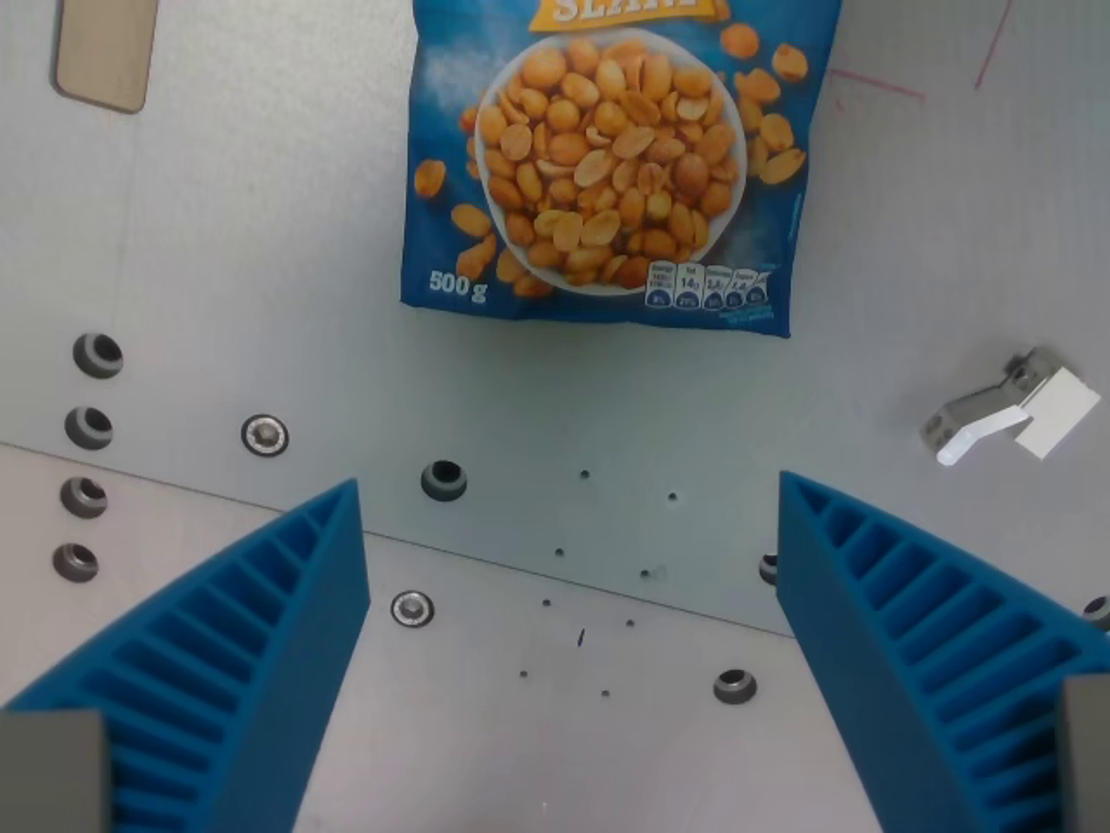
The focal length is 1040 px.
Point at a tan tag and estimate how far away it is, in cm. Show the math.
Location: (108, 52)
Edges: (56, 49), (150, 57)
Apparent size = √((150 − 56)² + (57 − 49)²) = 94 px
Physical size ≈ 3.1 cm
Depth = focal length × physical size ÷ apparent size = 1040 × 3.1 ÷ 94 = 34.3 cm
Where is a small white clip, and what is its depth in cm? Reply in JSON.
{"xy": [1015, 413], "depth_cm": 39.2}
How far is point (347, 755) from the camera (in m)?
0.49
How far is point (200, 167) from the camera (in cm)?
37.0
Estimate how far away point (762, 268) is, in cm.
36.7
